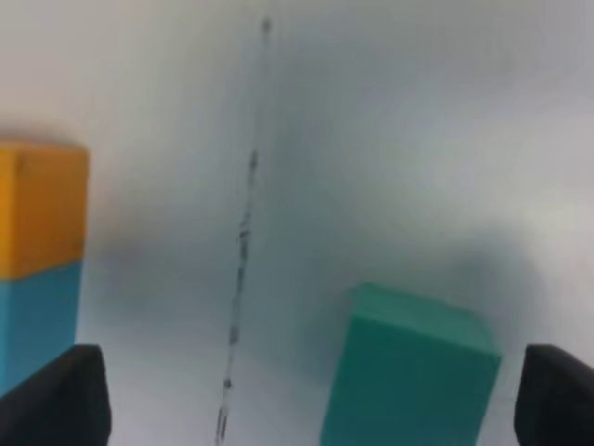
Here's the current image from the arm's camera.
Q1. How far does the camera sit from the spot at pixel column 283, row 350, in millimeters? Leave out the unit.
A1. 200

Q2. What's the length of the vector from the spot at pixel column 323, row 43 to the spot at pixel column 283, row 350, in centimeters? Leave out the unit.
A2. 10.5

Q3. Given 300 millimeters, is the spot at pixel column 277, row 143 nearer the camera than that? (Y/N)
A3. Y

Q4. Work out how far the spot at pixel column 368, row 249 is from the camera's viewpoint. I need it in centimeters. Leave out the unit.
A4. 18.7

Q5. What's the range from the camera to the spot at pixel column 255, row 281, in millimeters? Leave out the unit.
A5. 198

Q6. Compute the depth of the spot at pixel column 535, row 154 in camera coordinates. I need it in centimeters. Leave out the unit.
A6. 17.0

